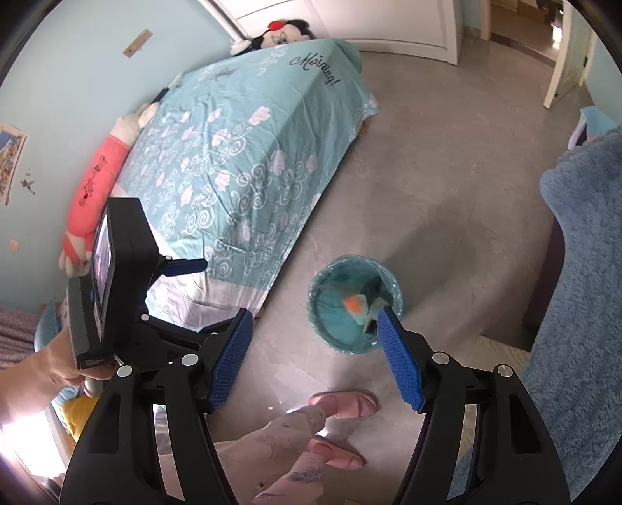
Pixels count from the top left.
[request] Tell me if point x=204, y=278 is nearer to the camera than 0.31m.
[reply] no
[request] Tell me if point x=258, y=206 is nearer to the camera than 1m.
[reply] yes
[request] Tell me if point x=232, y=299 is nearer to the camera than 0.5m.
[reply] no
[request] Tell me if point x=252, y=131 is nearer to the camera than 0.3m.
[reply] no
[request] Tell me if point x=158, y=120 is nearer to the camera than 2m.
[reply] yes
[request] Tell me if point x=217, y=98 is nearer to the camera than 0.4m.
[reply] no
